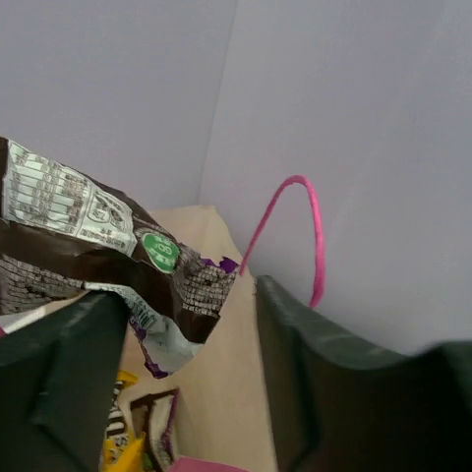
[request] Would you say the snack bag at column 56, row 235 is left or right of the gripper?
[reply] From what I can see, left.
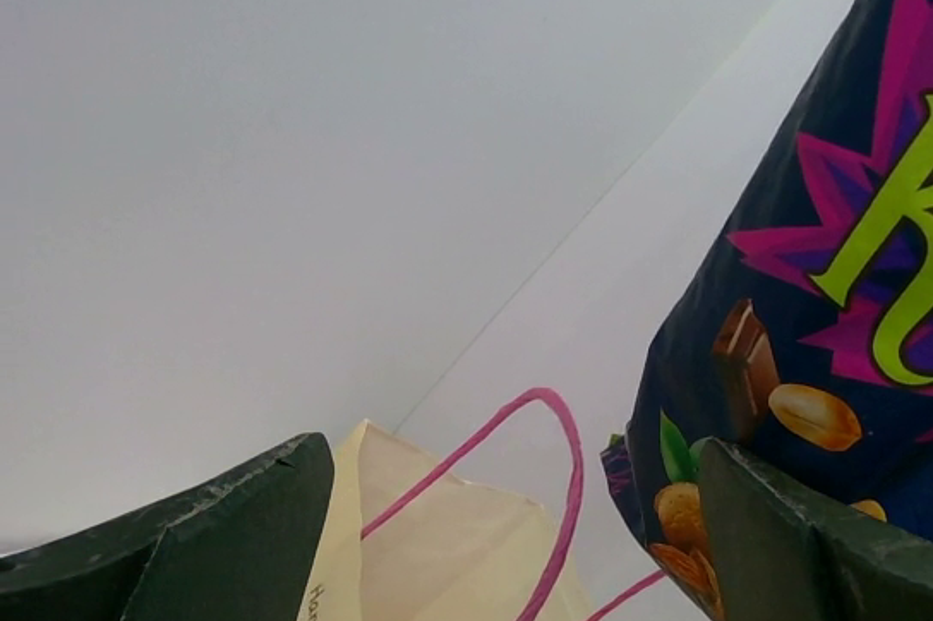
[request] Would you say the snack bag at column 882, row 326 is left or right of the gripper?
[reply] From what I can see, right.
